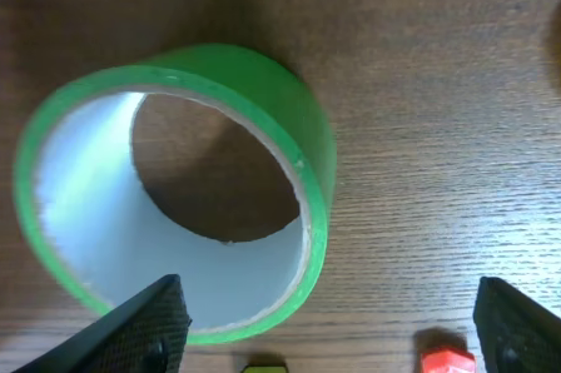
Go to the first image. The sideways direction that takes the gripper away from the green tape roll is right.
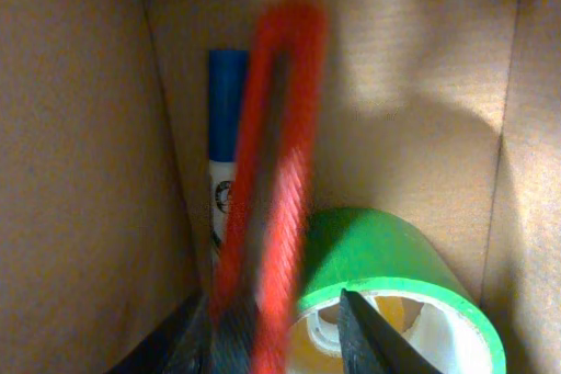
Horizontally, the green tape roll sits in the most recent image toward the right.
